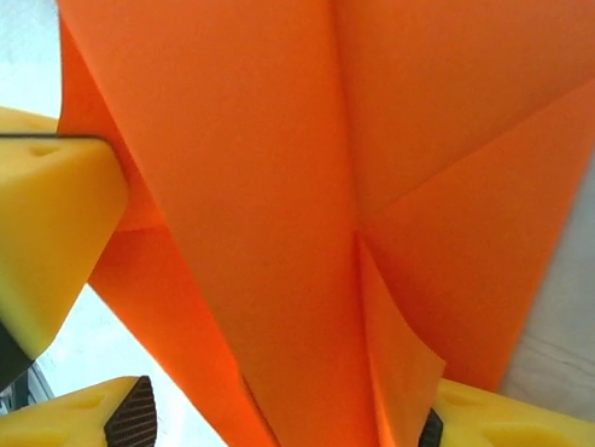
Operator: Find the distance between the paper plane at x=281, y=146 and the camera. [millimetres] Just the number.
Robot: 89
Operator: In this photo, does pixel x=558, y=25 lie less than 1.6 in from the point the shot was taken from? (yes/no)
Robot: no
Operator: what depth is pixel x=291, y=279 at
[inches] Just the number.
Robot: 3.6
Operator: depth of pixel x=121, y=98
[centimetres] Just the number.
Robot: 7.2
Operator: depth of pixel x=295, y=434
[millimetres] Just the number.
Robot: 98
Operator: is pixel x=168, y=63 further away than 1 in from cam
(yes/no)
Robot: yes
